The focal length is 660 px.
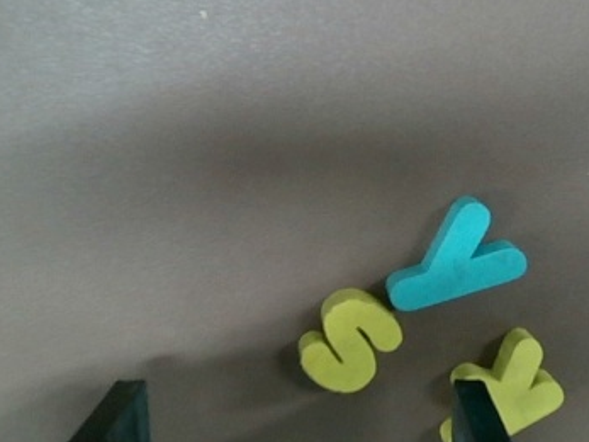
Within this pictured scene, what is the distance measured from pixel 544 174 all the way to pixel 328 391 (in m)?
0.08

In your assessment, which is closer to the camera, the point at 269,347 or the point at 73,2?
the point at 73,2

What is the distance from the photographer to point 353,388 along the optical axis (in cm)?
17.1

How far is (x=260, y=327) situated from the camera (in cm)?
17.1

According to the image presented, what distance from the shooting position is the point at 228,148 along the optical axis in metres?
0.16

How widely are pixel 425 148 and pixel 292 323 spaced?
56mm

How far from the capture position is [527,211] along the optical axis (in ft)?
0.55

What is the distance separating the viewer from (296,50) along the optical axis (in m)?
0.15

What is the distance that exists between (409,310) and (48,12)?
0.11 metres

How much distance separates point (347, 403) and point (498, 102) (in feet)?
0.29

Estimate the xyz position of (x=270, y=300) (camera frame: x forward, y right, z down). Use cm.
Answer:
(17.0, -0.6, 2.0)

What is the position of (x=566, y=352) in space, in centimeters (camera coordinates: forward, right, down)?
(17.7, 7.4, 3.6)

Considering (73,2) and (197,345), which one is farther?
(197,345)

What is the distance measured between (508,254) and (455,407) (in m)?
0.04

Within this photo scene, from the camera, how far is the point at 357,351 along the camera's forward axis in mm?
168

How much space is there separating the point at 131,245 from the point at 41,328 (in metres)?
0.03

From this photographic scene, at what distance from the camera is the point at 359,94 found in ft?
0.52

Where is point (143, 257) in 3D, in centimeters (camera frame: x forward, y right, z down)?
(16.6, -3.7, 0.9)

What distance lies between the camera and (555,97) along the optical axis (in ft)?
0.53

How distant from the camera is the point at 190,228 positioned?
16.5 cm
